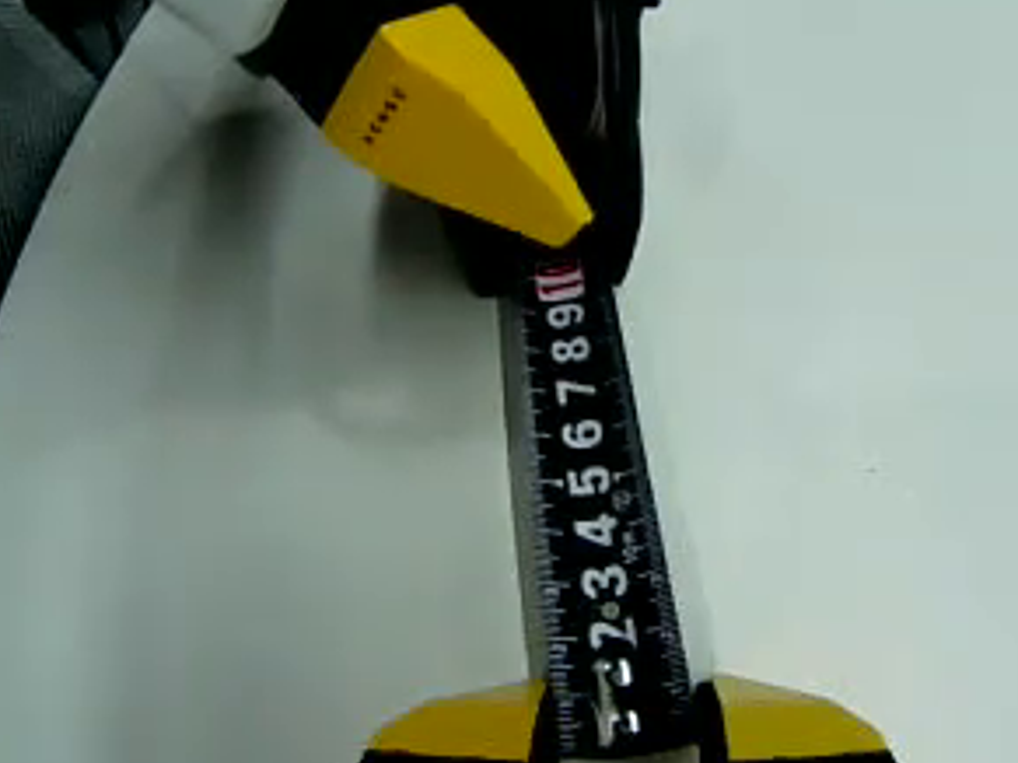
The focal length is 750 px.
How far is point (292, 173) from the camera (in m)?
0.201
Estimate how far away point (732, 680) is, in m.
0.108
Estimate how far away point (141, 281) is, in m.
0.181
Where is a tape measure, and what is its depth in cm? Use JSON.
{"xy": [589, 533], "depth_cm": 12.8}
